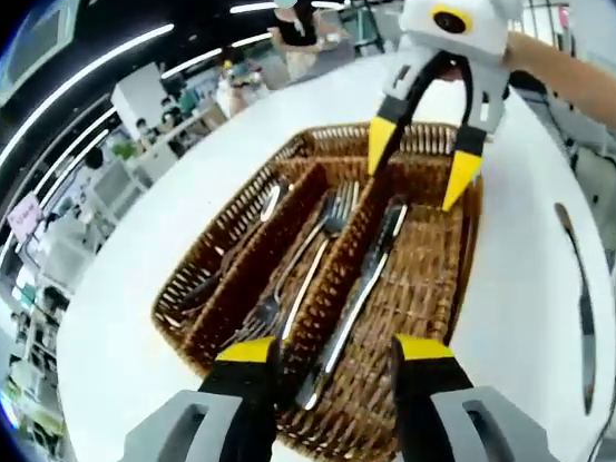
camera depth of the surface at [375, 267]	19.8 cm.
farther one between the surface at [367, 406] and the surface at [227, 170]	The surface at [227, 170].
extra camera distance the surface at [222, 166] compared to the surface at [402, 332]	39.8 cm.
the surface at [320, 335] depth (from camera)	16.4 cm.
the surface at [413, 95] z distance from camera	14.9 cm.
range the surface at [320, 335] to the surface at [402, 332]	6.2 cm.
